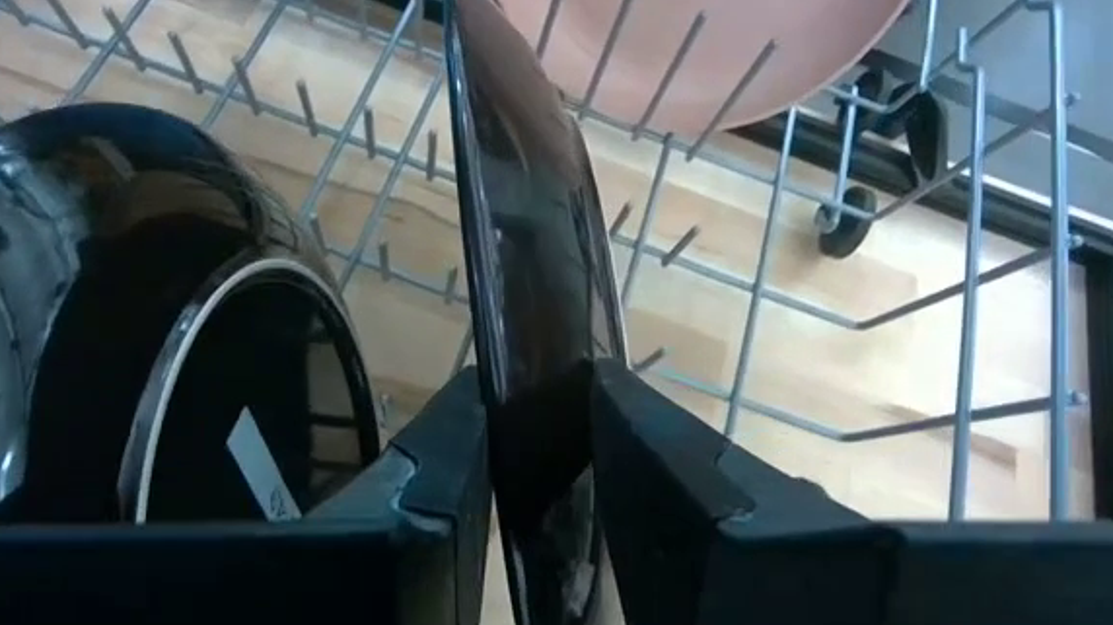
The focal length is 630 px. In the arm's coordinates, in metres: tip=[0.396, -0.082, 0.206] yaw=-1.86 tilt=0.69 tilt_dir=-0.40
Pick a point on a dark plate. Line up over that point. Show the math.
Dark plate: at (534, 330)
Going straight down, the gripper lands at: (561, 391)
Offset right in the image: about -0.007 m
Offset up in the image: about 0.008 m
Image right, in the arm's axes = (cos(yaw), sin(yaw)) = (cos(-1.86), sin(-1.86)) = (-0.285, -0.958)
Image up, in the arm's axes = (-sin(yaw), cos(yaw)) = (0.958, -0.285)
Move = offset right * image right + offset up * image up = -0.007 * (-0.285, -0.958) + 0.008 * (0.958, -0.285) = (0.010, 0.004) m
Goal = tip + move = (0.396, -0.082) + (0.010, 0.004) = (0.406, -0.078) m
Distance to move = sqrt(0.010^2 + 0.004^2) = 0.011 m
Lined up to begin with (within 0.02 m)? 0.011 < 0.02, so yes
